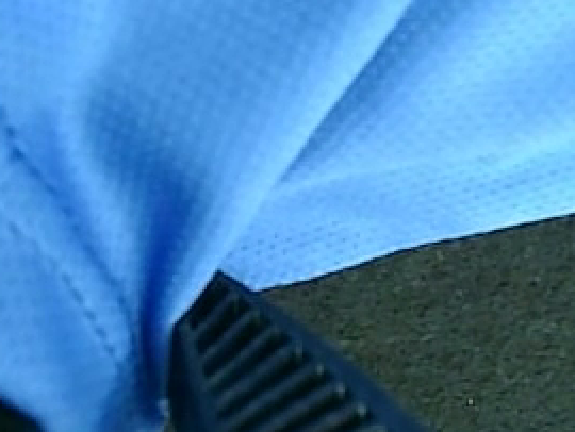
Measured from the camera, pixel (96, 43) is 9.8 centimetres away.
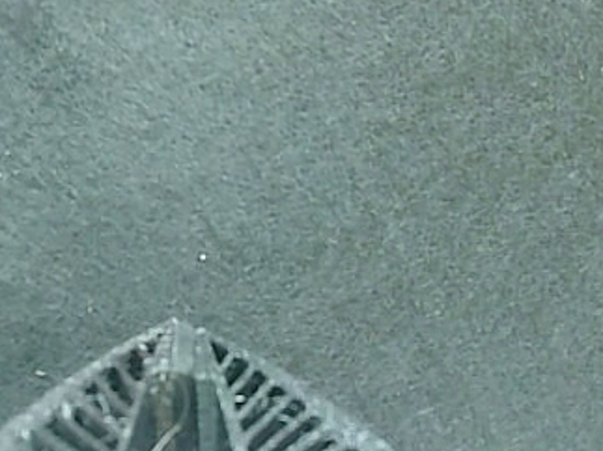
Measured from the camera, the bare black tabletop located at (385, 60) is 18.0 centimetres away.
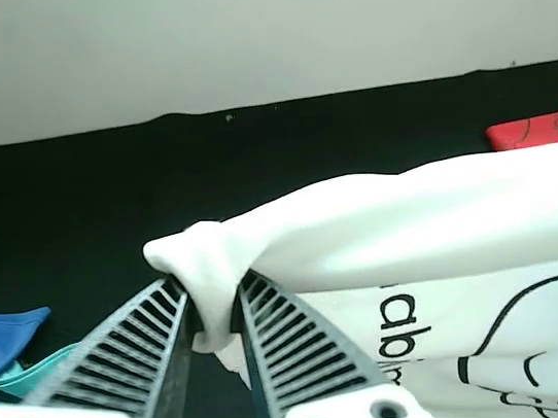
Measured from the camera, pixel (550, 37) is 62.6 centimetres away.
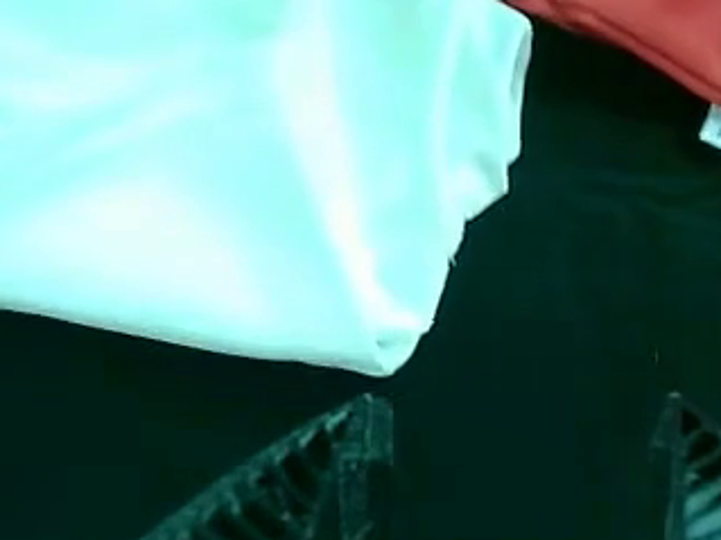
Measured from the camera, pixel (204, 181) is 28.4 centimetres away.
